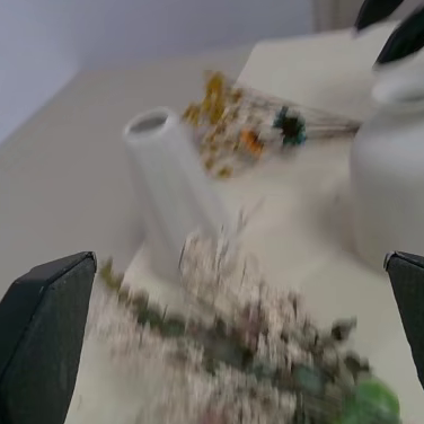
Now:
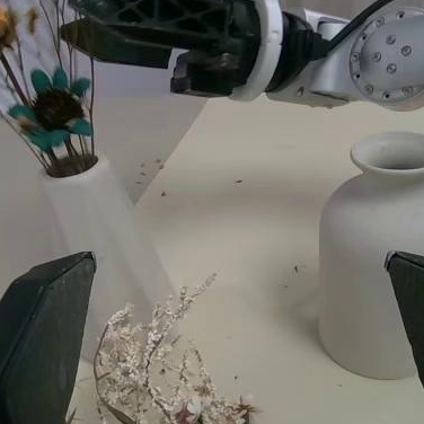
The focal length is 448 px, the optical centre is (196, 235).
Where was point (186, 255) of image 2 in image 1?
[242, 194]
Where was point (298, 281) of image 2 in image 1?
[339, 209]
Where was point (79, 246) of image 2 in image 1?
[157, 188]
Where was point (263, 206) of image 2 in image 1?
[308, 148]
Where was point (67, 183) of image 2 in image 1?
[145, 138]
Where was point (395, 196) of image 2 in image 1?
[408, 127]
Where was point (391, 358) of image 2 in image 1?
hidden
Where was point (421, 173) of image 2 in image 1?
out of view
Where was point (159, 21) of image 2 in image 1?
moved
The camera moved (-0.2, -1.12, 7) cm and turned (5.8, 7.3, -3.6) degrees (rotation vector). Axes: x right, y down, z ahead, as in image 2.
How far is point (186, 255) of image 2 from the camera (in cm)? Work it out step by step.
Match in image 1: (242, 194)
Lens distortion: small
Corrected for the turn = (242, 194) rotated by (-5.8, -7.3, 3.6) degrees = (186, 241)
Parallax in y = 241 - 255 = -14 px
Pixels from centre = 241 - 235 = 6 px
Depth = (focal length × move down - pixels from centre × move ahead) / parallax = (448 × (-1.12) - 6 × 7) / (-14) = (-501.76 - 42) / (-14) = -543.76 / (-14) = 38.8 cm
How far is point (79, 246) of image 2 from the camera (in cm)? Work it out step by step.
Match in image 1: (157, 188)
Lens distortion: small
Corrected for the turn = (157, 188) rotated by (-5.8, -7.3, 3.6) degrees = (101, 229)
Parallax in x = 101 - 79 = 22 px
Pixels from centre = 101 - 196 = -95 px
Depth = (focal length × move right - pixels from centre × move ahead) / parallax = (448 × (-0.2) - (-95) × 7) / 22 = (-89.6 - (-665)) / 22 = 575.4 / 22 = 26.2 cm
